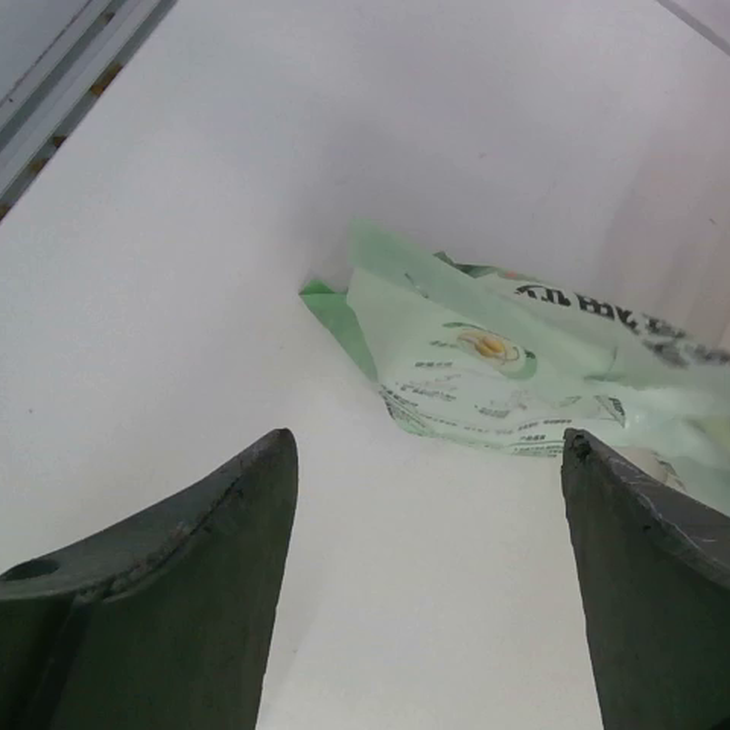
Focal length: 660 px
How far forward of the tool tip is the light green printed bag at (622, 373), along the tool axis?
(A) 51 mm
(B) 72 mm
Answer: B
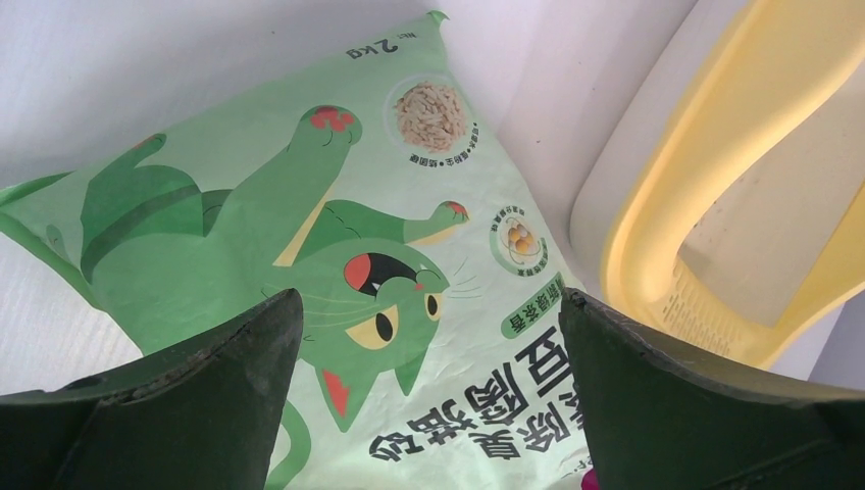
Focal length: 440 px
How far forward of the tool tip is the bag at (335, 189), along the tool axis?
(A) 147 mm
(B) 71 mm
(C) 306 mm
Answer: B
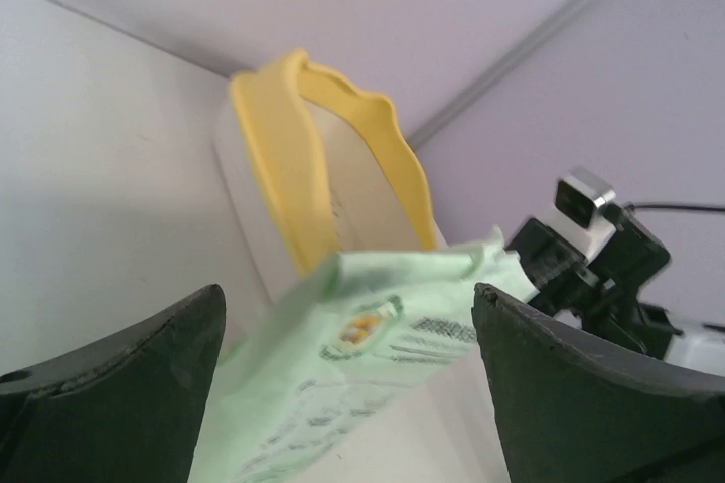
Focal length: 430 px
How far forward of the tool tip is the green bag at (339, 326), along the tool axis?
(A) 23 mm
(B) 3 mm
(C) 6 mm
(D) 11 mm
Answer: A
